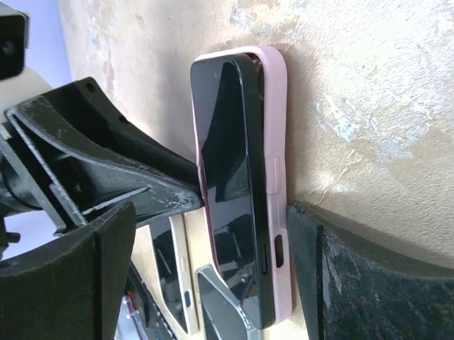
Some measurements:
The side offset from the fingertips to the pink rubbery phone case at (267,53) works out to 2.4 cm to the right.
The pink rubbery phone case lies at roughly 13.0 cm from the camera.
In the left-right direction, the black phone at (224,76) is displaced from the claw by 0.6 cm to the right.
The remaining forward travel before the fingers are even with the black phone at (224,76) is 3.9 cm.
